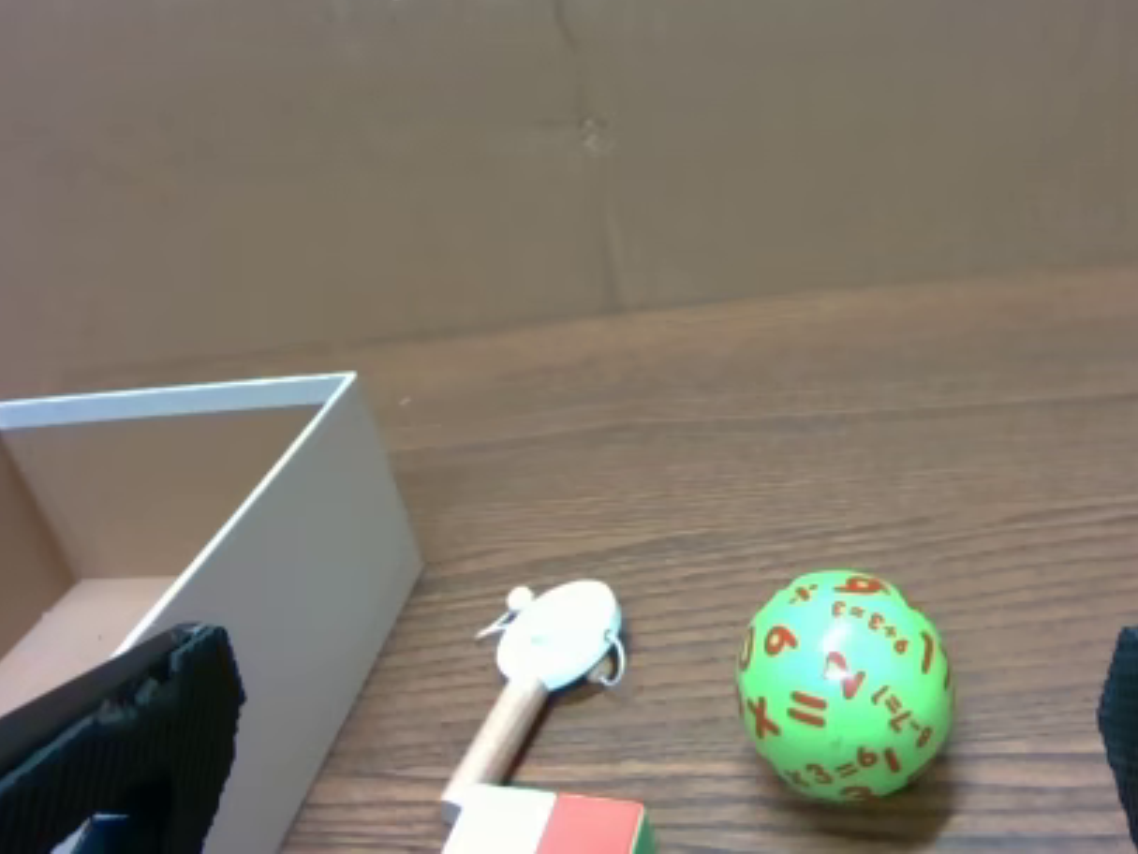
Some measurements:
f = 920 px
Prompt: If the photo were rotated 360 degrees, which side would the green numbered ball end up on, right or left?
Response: right

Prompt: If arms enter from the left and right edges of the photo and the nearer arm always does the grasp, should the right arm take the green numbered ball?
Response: yes

